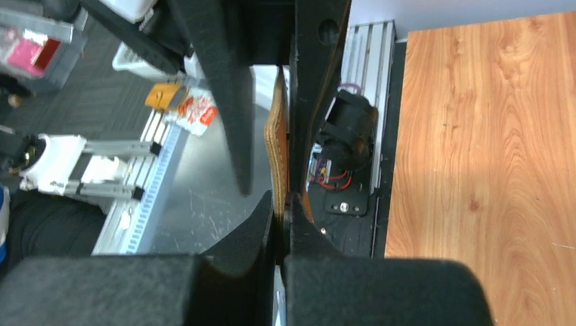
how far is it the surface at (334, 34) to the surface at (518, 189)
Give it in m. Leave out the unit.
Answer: 0.436
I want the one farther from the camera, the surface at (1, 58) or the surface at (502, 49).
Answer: surface at (1, 58)
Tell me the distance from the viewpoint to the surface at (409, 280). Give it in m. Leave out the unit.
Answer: 0.032
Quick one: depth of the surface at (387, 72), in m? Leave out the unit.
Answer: 0.603
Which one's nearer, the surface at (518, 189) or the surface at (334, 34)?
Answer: surface at (334, 34)
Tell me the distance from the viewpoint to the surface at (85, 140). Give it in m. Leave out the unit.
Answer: 0.856
